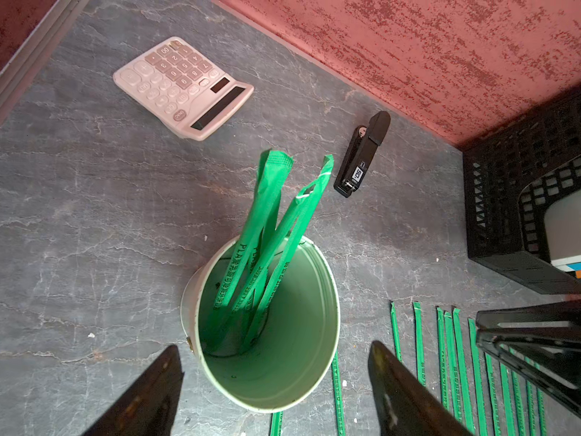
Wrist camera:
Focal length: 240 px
The camera is separated from point (x=293, y=57) by 18 inches.
Seen from the camera, of point (x=133, y=45) and point (x=270, y=214) the further one is point (x=133, y=45).
In this photo, of point (x=342, y=144) and point (x=89, y=45), the more distant one is point (x=342, y=144).
Measured point to point, point (x=342, y=144) and point (x=403, y=386) are 17 inches apart.
